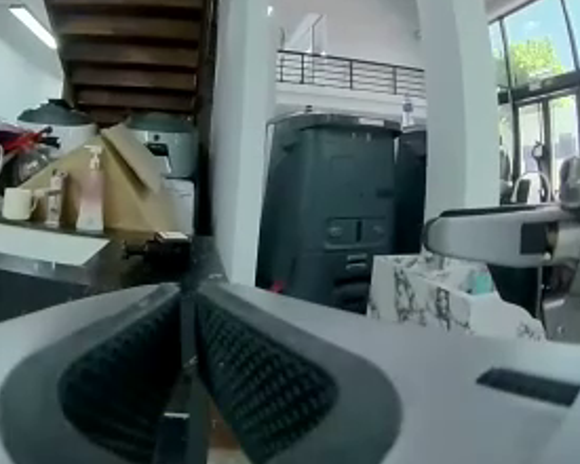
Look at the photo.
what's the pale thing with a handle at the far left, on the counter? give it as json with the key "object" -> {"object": "mug"}
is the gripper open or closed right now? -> it's nearly closed, with just a narrow gap between the fingertips.
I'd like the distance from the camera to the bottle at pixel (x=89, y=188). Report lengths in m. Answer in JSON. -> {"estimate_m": 0.81}
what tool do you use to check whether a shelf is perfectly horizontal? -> a spirit level
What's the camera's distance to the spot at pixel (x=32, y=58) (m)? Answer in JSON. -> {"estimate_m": 2.89}
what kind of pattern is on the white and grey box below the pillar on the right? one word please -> marbled
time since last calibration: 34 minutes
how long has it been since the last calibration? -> 34 minutes
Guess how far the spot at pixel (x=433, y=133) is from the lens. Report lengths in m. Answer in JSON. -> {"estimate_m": 1.42}
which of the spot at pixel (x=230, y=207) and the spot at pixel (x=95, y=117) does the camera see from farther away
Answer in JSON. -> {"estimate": "spot at pixel (x=95, y=117)"}
